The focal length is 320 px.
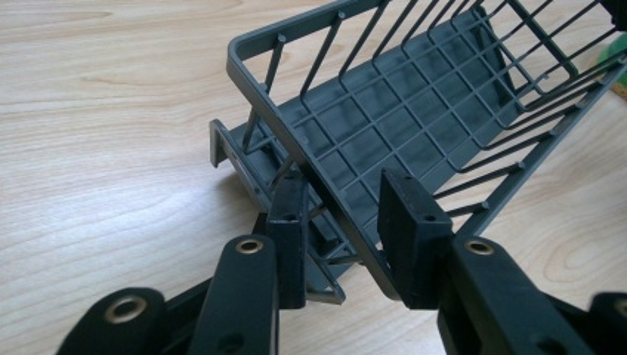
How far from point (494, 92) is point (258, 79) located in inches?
7.12

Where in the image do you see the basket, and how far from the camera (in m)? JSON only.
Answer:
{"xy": [414, 126], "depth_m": 0.204}

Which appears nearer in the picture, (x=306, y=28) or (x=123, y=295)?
(x=123, y=295)

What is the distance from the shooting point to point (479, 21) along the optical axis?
0.242 meters

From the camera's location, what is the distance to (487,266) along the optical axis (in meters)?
0.063

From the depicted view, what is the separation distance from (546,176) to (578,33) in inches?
8.95

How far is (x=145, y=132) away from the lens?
0.655 feet

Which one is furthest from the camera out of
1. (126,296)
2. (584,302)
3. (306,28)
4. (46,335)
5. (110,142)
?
(584,302)

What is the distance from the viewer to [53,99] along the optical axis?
196 millimetres

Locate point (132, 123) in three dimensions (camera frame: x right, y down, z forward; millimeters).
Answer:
(-114, -34, 200)

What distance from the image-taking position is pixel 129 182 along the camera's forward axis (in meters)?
0.185

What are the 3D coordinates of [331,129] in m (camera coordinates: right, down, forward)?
(0.010, -0.028, 0.185)

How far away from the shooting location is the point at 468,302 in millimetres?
61

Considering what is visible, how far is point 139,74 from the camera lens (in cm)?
21.7

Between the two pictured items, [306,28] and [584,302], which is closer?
[306,28]

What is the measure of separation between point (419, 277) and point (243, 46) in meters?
0.084

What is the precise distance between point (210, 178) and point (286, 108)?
6.3 cm

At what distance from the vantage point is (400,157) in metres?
0.187
